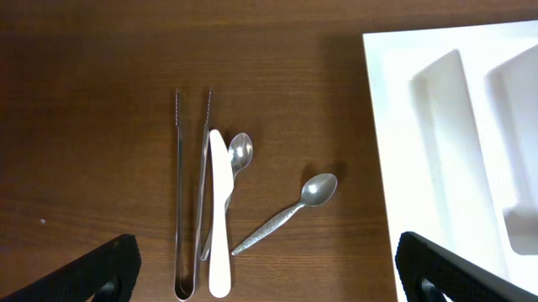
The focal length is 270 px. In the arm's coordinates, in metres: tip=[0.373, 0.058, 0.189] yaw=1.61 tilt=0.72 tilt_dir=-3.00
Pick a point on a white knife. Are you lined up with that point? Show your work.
White knife: at (223, 174)
Where the gripper would land if it went straight down: (285, 232)
Error right in the picture ~ -0.068 m
Error up in the picture ~ 0.061 m
Picture right, in the arm's axes = (cos(yaw), sin(yaw)) = (cos(1.61), sin(1.61)) = (-0.039, 0.999)
Picture up, in the arm's axes = (-sin(yaw), cos(yaw)) = (-0.999, -0.039)
Move = error right * picture right + error up * picture up = -0.068 * (-0.039, 0.999) + 0.061 * (-0.999, -0.039) = (-0.058, -0.070) m
Goal = tip + move = (0.373, 0.058) + (-0.058, -0.070) = (0.315, -0.012) m
Length of the move = sqrt((-0.058)**2 + (-0.070)**2) = 0.091 m
Lined up (within 0.02 m)? 0.091 >= 0.02, so no
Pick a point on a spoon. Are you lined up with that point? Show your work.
Spoon: at (320, 187)
Where the gripper would land if it went straight down: (285, 232)
Error right in the picture ~ 0.037 m
Error up in the picture ~ 0.046 m
Picture right, in the arm's axes = (cos(yaw), sin(yaw)) = (cos(1.61), sin(1.61)) = (-0.039, 0.999)
Picture up, in the arm's axes = (-sin(yaw), cos(yaw)) = (-0.999, -0.039)
Move = error right * picture right + error up * picture up = 0.037 * (-0.039, 0.999) + 0.046 * (-0.999, -0.039) = (-0.047, 0.035) m
Goal = tip + move = (0.373, 0.058) + (-0.047, 0.035) = (0.326, 0.093) m
Length of the move = sqrt((-0.047)**2 + 0.035**2) = 0.059 m
Lined up (within 0.02 m)? 0.059 >= 0.02, so no
